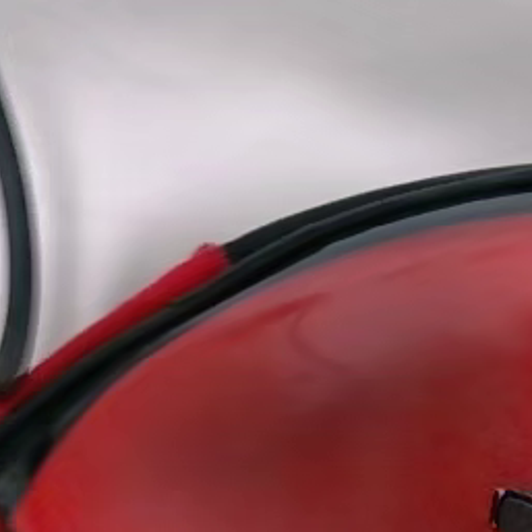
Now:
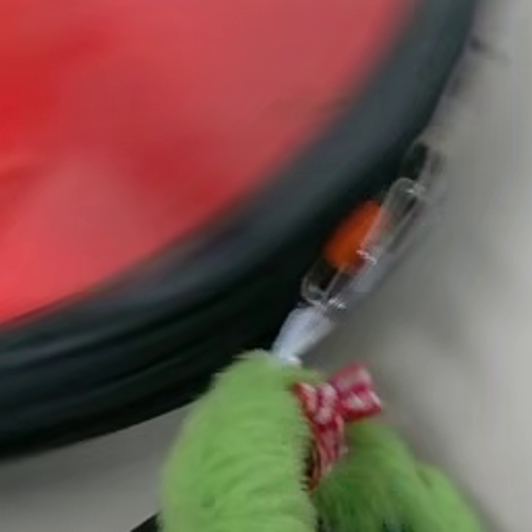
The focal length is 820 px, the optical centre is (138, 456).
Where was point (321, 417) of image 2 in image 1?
out of view
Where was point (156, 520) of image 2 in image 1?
on the gripper
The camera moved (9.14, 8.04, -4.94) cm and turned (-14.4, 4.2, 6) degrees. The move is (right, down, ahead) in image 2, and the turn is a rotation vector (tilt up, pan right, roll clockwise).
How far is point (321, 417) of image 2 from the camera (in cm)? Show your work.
Match in image 1: out of view, so can't triangulate
Depth ≈ 8.8 cm
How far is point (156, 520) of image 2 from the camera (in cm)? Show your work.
Match in image 1: it moves with the camera, so can't triangulate
Depth ≈ 7.8 cm
